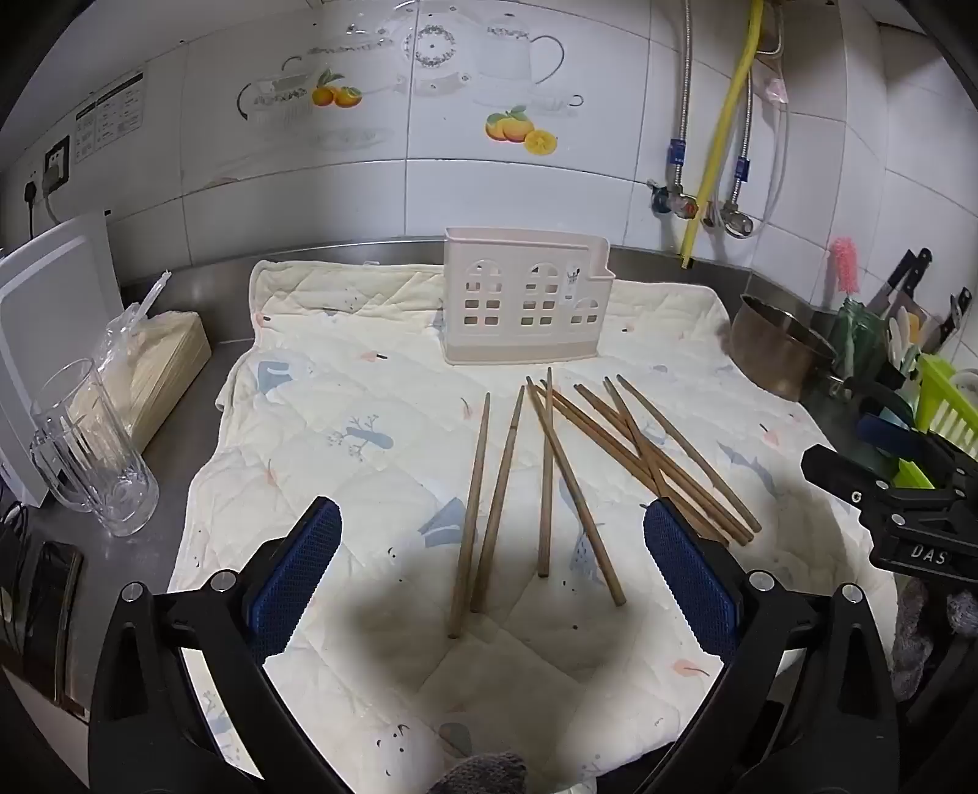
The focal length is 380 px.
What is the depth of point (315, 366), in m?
0.390
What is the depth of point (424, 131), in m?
0.386
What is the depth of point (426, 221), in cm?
46.1
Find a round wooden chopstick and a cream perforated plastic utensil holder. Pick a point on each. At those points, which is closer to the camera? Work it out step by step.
Round wooden chopstick: pixel (463, 571), depth ≈ 22.1 cm
Cream perforated plastic utensil holder: pixel (524, 296), depth ≈ 38.8 cm
Compare the depths: 22.1 < 38.8
Closer to the camera: round wooden chopstick
